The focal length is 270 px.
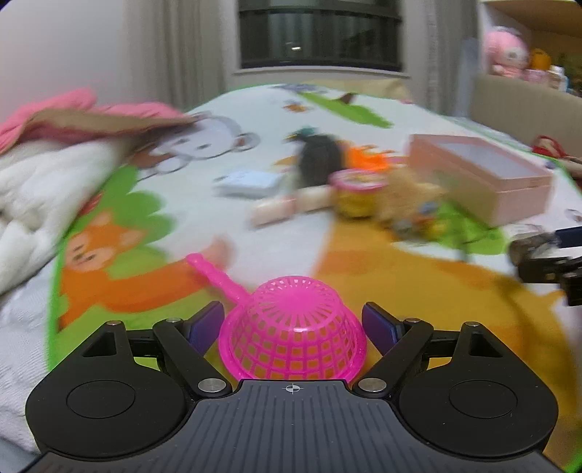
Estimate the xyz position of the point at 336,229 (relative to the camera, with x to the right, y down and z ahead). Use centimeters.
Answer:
(4.5, -1.0, 27.9)

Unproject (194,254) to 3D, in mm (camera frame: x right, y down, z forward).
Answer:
(-92, 14, 244)

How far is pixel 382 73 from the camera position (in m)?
1.897

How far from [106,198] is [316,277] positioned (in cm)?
31.8

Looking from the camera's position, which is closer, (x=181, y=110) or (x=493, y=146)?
(x=493, y=146)

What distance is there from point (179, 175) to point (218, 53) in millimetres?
1776

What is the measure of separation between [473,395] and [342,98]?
2.855 feet

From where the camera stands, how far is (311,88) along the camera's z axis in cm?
75.6

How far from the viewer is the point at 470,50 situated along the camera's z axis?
145.5 cm

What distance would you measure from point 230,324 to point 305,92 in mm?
751

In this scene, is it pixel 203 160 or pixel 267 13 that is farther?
pixel 267 13

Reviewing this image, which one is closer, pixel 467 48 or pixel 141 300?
pixel 141 300

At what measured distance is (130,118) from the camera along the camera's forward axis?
1.242 feet

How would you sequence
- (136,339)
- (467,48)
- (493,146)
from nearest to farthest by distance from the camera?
(136,339), (493,146), (467,48)

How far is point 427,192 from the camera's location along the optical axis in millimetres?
263

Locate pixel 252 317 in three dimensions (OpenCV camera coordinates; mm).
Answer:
(-18, 36, 121)

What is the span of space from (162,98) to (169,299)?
2069 mm

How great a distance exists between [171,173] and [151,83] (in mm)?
1825

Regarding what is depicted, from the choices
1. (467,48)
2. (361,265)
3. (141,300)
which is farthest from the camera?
(467,48)

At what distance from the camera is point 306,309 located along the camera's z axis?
0.409 ft

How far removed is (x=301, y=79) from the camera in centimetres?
189.6

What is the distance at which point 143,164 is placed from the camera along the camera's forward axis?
1.285 feet

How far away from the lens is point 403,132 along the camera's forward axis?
650mm
